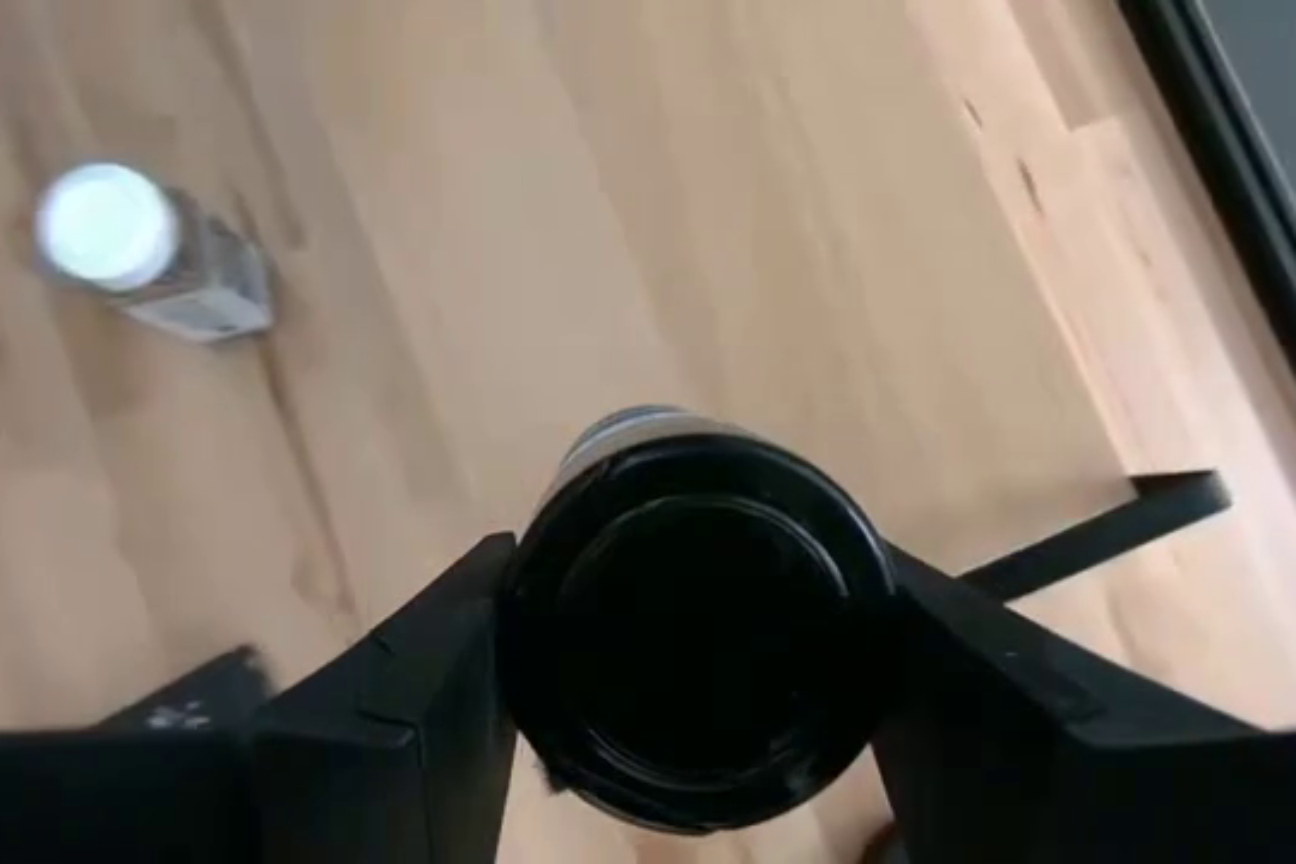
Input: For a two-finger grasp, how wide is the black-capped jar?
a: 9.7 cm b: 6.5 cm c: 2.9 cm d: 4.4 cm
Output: d
